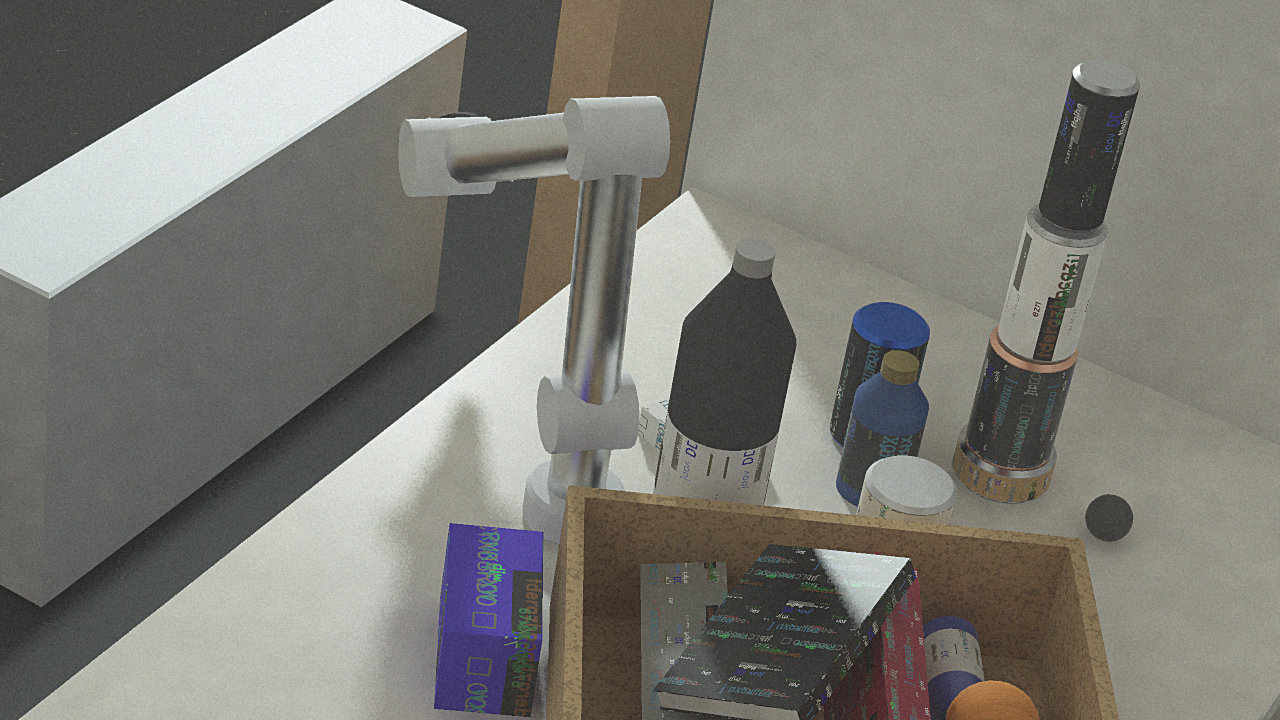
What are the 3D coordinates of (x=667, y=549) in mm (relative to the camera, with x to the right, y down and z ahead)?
(21, 146, 2278)

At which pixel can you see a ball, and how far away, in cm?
(1109, 518), 246.3 cm

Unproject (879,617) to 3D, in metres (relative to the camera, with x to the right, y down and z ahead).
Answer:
(0.173, 0.186, 2.143)

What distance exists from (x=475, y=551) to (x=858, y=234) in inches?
26.73

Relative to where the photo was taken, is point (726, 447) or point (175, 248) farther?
point (175, 248)

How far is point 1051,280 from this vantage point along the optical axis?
7.813 ft

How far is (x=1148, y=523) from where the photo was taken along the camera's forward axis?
251.8 cm

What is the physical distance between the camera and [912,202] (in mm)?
2729

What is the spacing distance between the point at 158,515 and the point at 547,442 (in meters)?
1.212

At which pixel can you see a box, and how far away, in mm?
(490, 620), 2183 mm

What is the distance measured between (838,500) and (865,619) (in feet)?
1.190

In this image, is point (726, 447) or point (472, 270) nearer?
point (726, 447)

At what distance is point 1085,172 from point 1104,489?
1.116 ft

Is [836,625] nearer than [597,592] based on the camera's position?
Yes

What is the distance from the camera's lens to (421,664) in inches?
88.54

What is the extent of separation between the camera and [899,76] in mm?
2674

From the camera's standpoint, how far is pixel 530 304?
372.8cm

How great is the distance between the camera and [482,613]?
218.8 cm

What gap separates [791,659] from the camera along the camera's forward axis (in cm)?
211.0
